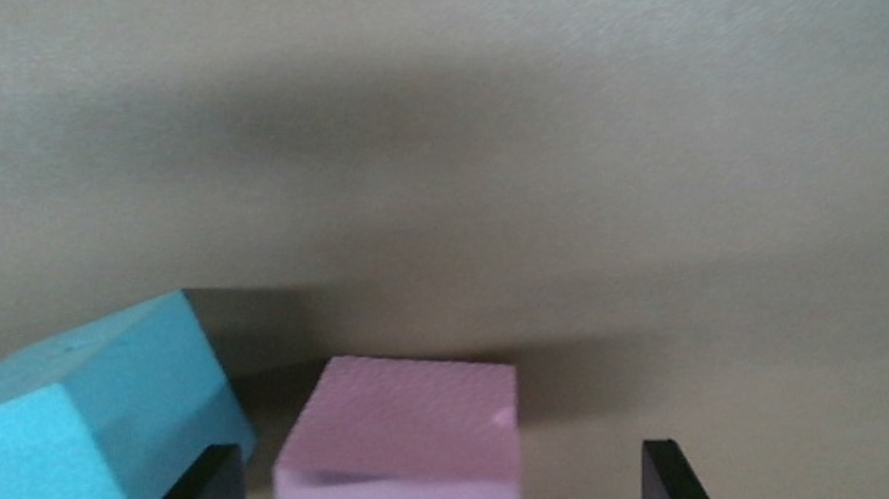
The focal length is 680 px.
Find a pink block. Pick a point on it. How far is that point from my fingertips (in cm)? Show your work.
Where the fingertips would meet: at (444, 450), depth ~ 16.4 cm
Pink block: at (398, 468), depth ~ 16.4 cm
Ahead = object depth - fingertip depth = 16.4 - 16.4 = 0.0 cm
Right of the fingertips ~ -1.1 cm
Down from the fingertips ~ 0.4 cm
Distance = sqrt(ahead**2 + right**2 + down**2) = sqrt(0.0**2 + (-1.1)**2 + 0.4**2) = 1.2 cm
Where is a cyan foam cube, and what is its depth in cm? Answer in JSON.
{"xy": [55, 450], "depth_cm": 15.7}
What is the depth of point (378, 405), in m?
0.19
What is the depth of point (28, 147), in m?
0.20
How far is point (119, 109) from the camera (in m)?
0.20
